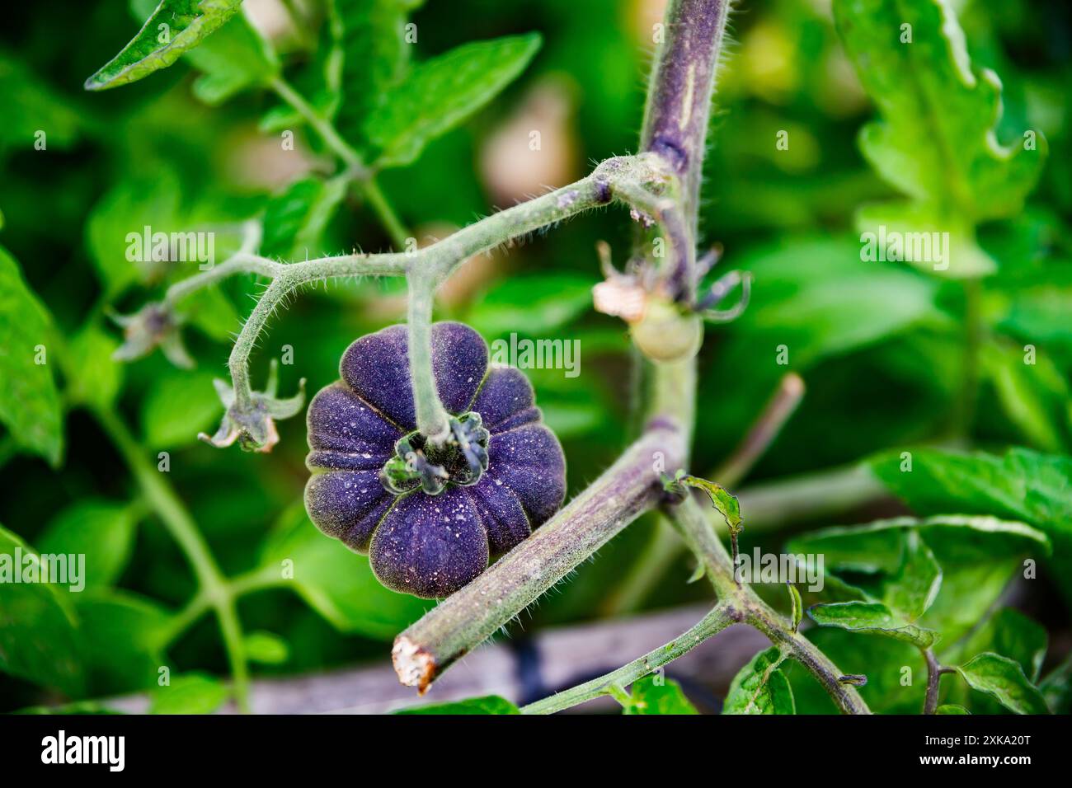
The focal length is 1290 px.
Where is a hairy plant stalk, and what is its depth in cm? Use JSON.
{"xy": [422, 259], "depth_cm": 22.6}
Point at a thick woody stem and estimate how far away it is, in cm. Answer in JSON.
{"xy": [538, 560], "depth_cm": 23.9}
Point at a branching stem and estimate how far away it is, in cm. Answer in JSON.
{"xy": [639, 665], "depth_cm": 24.3}
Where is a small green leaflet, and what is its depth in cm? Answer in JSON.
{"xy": [444, 96], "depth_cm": 29.9}
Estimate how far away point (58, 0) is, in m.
0.388
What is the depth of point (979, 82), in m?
0.305
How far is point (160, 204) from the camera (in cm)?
34.7
